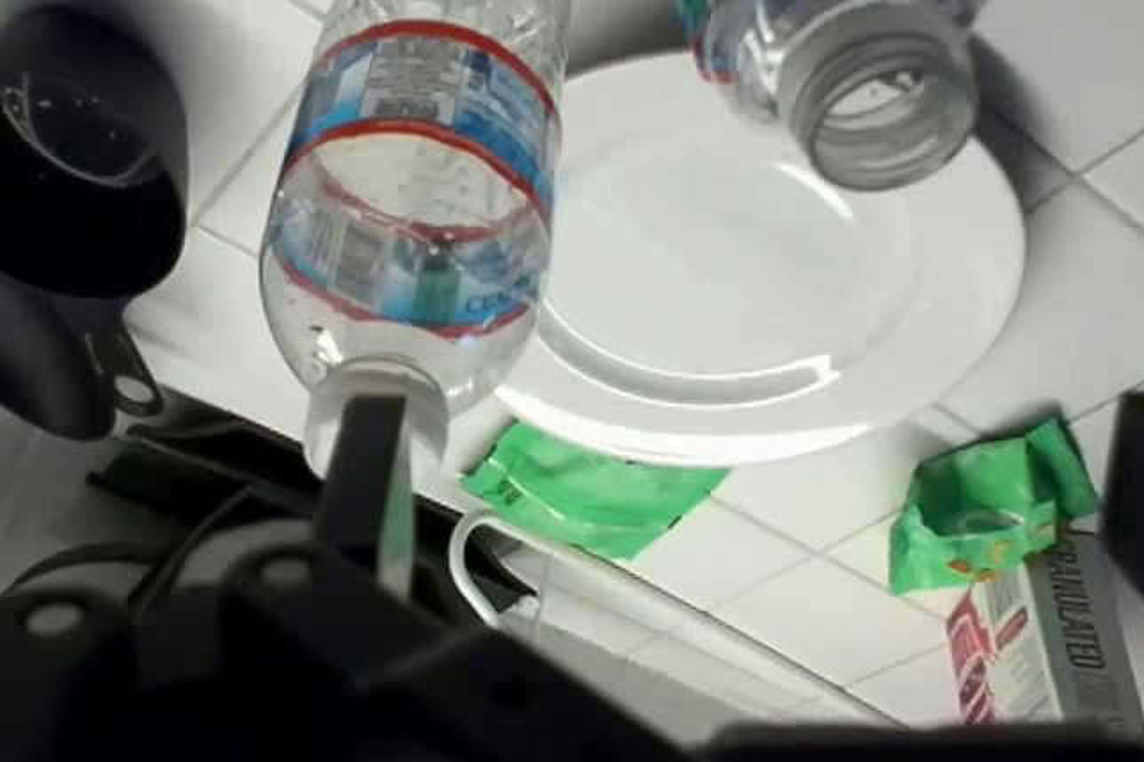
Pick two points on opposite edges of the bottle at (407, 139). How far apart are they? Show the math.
Physical size ≈ 5.8 cm
Edges: (296, 119), (551, 167)
Apparent size = √((551 − 296)² + (167 − 119)²) = 259 px
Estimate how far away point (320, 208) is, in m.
0.271
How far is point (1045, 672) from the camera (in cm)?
55.6
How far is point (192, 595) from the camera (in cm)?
11.8
